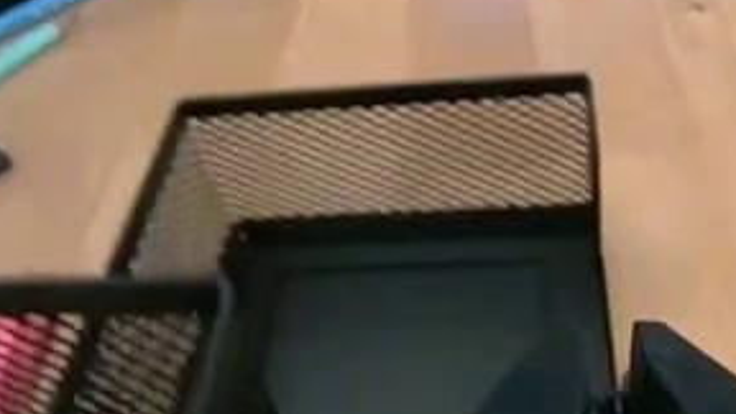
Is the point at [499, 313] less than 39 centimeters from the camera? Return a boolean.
true
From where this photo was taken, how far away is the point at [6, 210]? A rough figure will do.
28 centimeters
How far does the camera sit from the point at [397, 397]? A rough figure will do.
20 centimeters
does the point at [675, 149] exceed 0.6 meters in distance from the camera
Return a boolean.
false
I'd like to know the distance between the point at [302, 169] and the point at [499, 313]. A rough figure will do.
7 centimeters
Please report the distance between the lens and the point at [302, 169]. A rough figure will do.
23 centimeters
